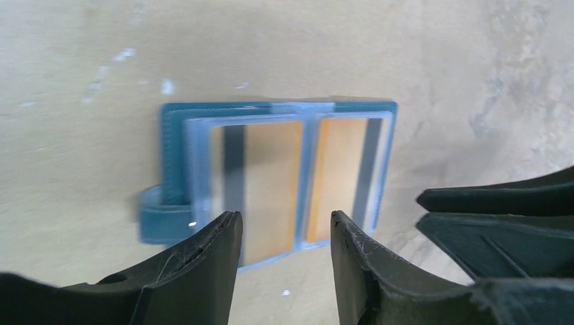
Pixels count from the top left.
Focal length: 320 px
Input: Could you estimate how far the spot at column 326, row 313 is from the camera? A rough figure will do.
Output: Its depth is about 0.26m.
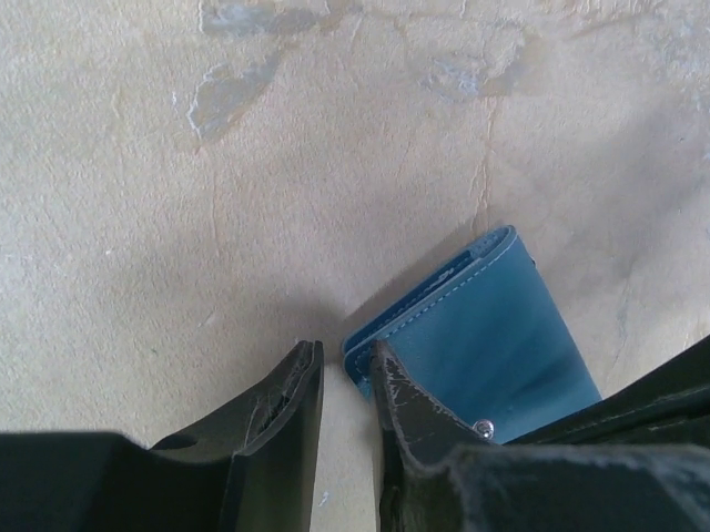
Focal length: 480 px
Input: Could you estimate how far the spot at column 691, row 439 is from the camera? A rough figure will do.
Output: Its depth is about 0.10m.
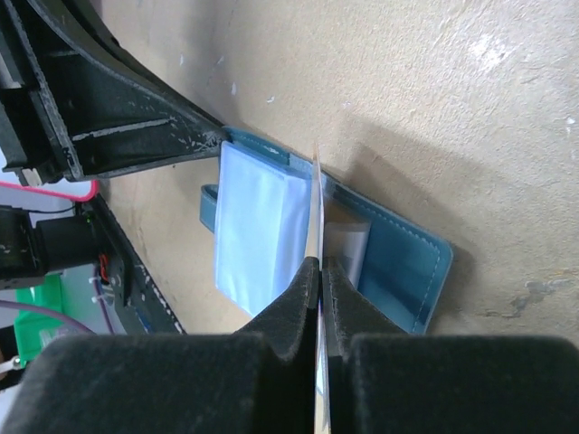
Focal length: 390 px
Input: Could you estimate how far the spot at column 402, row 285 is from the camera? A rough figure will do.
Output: Its depth is about 0.15m.
